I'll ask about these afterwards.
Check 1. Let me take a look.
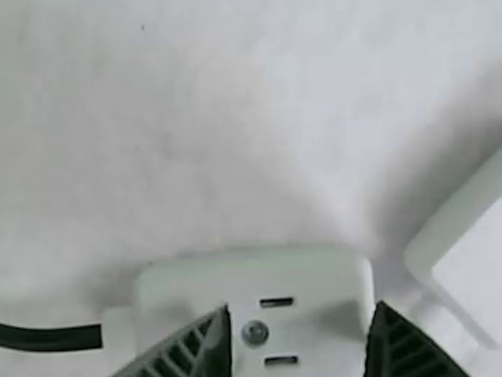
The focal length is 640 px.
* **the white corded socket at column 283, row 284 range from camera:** 0.124 metres
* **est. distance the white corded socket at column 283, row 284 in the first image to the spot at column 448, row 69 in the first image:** 0.059 metres
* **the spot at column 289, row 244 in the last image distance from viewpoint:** 0.141 metres
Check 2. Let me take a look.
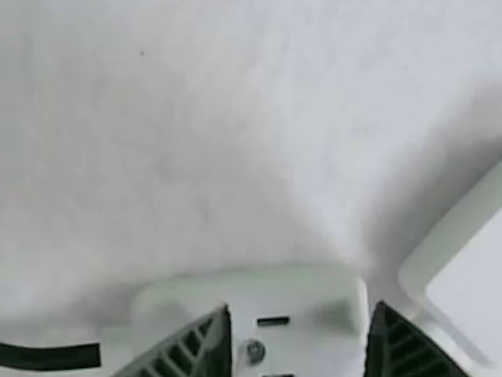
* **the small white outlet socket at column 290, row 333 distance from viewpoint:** 0.125 metres
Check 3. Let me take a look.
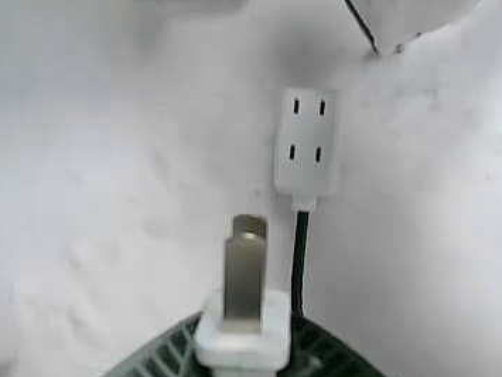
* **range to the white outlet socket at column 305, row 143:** 0.299 metres
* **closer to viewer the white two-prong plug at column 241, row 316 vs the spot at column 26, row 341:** The white two-prong plug at column 241, row 316
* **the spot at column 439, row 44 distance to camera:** 0.300 metres
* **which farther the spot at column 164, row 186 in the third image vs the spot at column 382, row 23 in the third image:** The spot at column 164, row 186 in the third image
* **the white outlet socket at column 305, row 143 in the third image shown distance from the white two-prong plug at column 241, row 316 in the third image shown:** 0.193 metres
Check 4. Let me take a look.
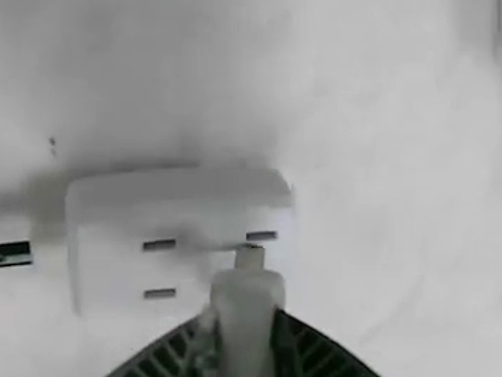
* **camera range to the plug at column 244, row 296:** 0.123 metres
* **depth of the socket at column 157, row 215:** 0.144 metres
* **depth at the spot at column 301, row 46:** 0.141 metres
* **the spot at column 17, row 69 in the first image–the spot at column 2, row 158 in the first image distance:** 0.019 metres
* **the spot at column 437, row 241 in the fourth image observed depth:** 0.176 metres
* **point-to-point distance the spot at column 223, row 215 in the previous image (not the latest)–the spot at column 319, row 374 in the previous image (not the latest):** 0.192 metres
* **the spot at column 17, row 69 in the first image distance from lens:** 0.135 metres
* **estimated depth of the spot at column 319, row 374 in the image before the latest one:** 0.110 metres
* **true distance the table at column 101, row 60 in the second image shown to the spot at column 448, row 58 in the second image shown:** 0.075 metres
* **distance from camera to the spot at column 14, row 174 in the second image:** 0.138 metres
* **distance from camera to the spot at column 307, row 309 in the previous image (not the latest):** 0.293 metres
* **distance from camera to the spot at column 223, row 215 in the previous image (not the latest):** 0.300 metres
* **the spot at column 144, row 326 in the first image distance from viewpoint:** 0.124 metres
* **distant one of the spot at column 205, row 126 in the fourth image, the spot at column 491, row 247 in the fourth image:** The spot at column 491, row 247 in the fourth image
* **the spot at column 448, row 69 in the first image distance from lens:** 0.139 metres
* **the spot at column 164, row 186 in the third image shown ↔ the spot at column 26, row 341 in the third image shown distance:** 0.096 metres
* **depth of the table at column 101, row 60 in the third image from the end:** 0.138 metres
